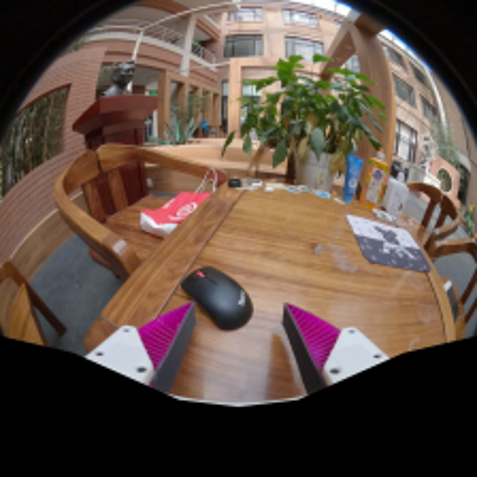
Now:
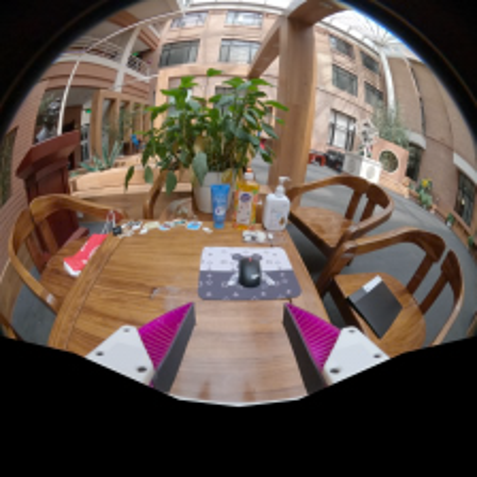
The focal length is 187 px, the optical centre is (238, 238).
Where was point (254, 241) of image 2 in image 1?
[385, 219]
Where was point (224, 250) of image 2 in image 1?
[365, 221]
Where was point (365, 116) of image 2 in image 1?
[424, 130]
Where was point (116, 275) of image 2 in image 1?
[252, 225]
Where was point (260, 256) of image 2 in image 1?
[394, 233]
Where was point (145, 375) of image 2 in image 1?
on the gripper
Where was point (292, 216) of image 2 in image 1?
hidden
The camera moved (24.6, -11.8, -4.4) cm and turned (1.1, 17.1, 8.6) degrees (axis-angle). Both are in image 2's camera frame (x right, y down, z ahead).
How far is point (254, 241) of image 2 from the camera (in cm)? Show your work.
Match in image 1: (385, 219)
Lens distortion: too large to triangulate
Estimated depth ≈ 61.2 cm
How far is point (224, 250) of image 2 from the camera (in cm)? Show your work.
Match in image 1: (365, 221)
Lens distortion: too large to triangulate
Estimated depth ≈ 56.7 cm
